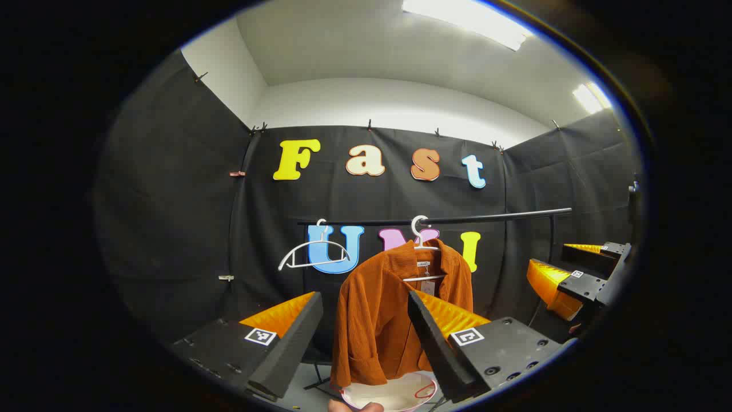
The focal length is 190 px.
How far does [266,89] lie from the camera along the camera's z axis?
1570 mm

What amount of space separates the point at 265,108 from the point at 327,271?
196.4cm

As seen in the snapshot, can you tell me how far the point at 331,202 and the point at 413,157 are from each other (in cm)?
61.5

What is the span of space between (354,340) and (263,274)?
0.816 m

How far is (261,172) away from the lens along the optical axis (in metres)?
1.011

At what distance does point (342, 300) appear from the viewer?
16.06 inches

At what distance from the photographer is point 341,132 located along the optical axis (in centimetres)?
112.8

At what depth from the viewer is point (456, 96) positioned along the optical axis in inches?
63.18

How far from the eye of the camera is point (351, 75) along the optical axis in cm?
165.1

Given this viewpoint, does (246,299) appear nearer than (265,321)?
No

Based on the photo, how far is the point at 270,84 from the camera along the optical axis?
158.3cm

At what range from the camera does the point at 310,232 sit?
98.0cm

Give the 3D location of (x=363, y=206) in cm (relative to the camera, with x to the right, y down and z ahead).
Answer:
(-1.4, -2.2, 104.4)

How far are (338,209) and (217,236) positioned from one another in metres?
0.744

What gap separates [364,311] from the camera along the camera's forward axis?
1.275ft

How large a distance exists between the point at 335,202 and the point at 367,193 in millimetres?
193

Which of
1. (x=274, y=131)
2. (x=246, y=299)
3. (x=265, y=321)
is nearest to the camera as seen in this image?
(x=265, y=321)

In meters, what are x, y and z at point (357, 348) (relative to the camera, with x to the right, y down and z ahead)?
(-0.023, 0.398, 0.336)

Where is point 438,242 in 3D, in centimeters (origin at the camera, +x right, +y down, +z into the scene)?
(20.2, 10.1, 47.3)

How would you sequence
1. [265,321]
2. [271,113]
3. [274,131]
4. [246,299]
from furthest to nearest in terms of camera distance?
[271,113], [274,131], [246,299], [265,321]

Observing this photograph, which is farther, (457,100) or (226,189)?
(457,100)

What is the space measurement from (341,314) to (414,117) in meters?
1.800

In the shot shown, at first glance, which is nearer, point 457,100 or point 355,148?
point 355,148
